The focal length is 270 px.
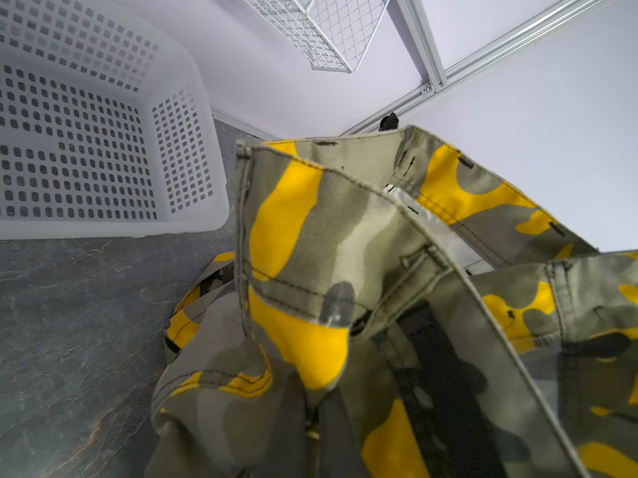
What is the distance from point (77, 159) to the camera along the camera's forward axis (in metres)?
0.318

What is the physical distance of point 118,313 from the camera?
0.314 metres

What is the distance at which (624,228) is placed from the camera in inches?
22.22

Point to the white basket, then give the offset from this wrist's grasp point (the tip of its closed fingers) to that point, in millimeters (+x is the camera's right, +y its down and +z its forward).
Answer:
[42,124], offset (-321, -177, 203)

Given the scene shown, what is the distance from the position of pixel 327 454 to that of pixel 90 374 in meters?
0.343

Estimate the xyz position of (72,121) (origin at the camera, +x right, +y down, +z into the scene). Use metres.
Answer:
(-0.315, -0.140, 0.324)

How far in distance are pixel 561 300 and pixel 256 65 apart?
1.799ft

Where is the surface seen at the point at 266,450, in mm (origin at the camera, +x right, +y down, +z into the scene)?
(-12, 47, 63)

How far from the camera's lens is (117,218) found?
1.128ft

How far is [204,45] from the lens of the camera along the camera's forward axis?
1.419ft

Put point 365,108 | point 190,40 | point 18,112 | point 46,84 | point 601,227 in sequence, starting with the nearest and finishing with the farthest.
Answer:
point 18,112 → point 46,84 → point 190,40 → point 601,227 → point 365,108

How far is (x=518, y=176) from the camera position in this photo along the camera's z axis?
25.27 inches

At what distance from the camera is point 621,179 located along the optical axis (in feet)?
1.847

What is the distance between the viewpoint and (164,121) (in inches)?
15.66

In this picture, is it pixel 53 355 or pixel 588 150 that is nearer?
pixel 53 355

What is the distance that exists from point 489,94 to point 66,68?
80.8cm

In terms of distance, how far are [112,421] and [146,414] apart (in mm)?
35

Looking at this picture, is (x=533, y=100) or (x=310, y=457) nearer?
(x=310, y=457)
